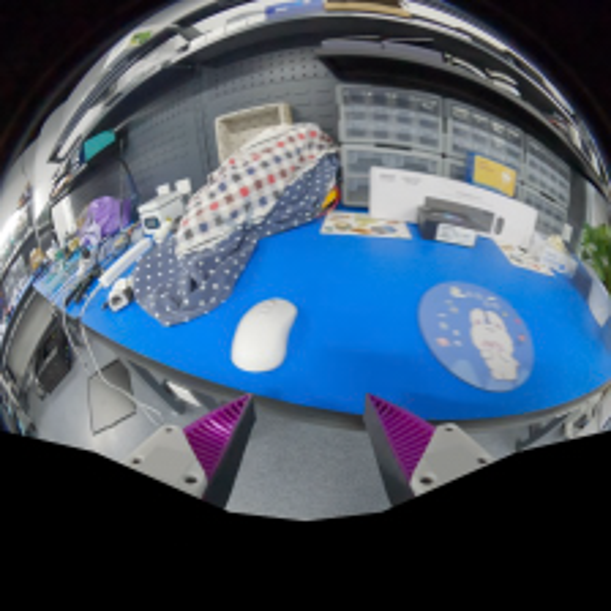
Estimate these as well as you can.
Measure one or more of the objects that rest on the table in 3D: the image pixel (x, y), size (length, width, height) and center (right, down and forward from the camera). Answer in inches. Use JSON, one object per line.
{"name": "white computer mouse", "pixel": [260, 339], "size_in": [4.0, 2.4, 1.2], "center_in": [-1.9, 1.3, 11.5]}

